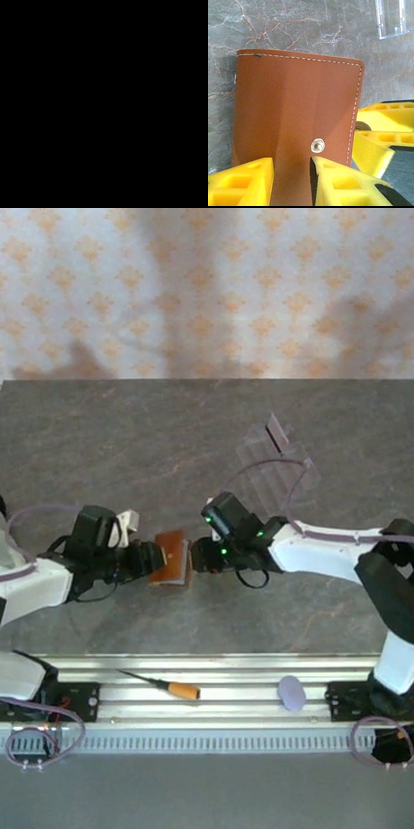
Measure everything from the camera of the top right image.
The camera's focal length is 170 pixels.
Hey, is the card holder at pixel 294,99 within 1 inch of your fingertips right now? Yes or no?
no

